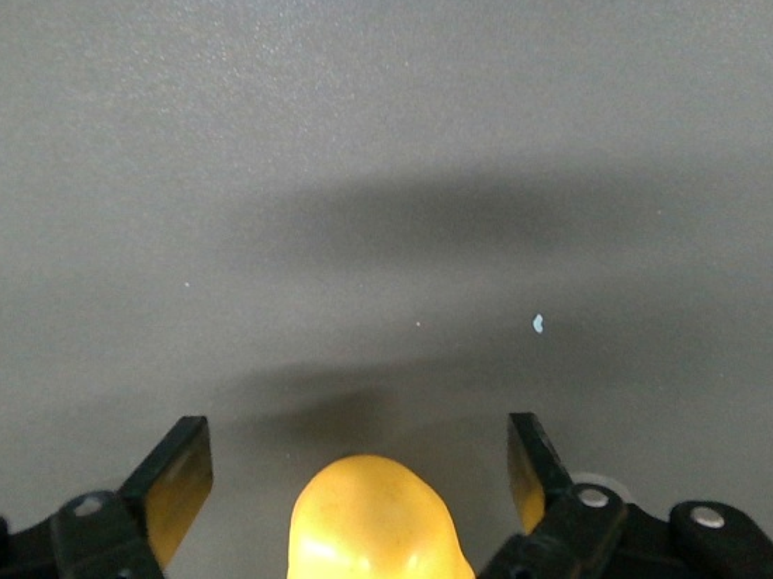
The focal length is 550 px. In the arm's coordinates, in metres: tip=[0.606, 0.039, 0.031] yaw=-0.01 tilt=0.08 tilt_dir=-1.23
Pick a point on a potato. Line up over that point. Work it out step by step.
Potato: pixel (370, 523)
Where the gripper would land: (364, 400)
Gap right in the image ≈ 0.002 m
Gap up in the image ≈ -0.022 m
Image right, in the arm's axes = (cos(yaw), sin(yaw)) = (cos(-0.01), sin(-0.01)) = (1.000, -0.010)
Image up, in the arm's axes = (-sin(yaw), cos(yaw)) = (0.010, 1.000)
Move = gap right * image right + gap up * image up = 0.002 * (1.000, -0.010) + (-0.022) * (0.010, 1.000) = (0.002, -0.022) m
New position = tip + move = (0.606, 0.039) + (0.002, -0.022) = (0.608, 0.017) m
Length of the move = sqrt(0.002^2 + (-0.022)^2) = 0.022 m
Already lined up (within 0.02 m)? 0.022 >= 0.02, so no
